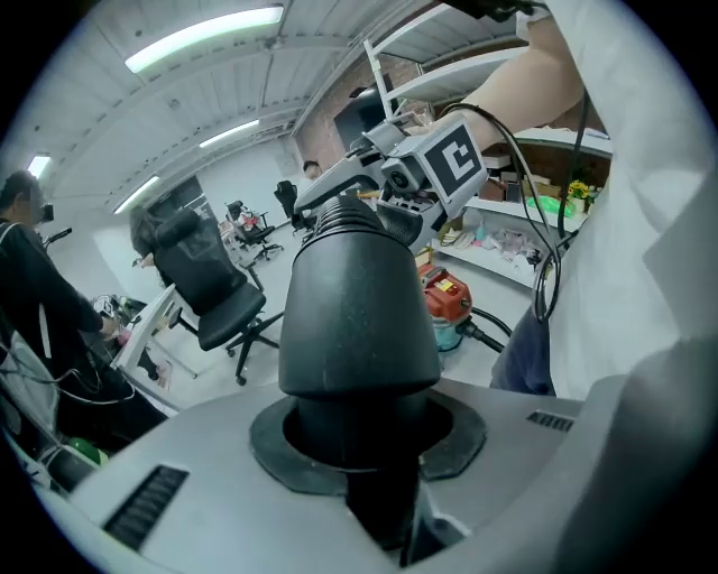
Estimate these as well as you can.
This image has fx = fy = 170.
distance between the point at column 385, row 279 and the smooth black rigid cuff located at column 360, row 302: 1.5 cm
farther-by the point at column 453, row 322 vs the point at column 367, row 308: 55.2 cm
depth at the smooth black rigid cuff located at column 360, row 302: 6.4 cm
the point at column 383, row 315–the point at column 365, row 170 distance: 15.7 cm
